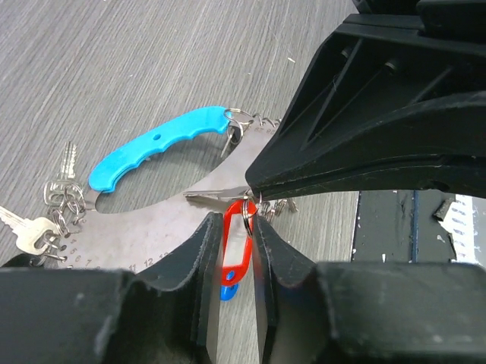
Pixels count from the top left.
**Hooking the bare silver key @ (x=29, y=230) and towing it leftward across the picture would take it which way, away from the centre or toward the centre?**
away from the centre

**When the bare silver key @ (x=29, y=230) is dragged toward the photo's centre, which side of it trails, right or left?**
left

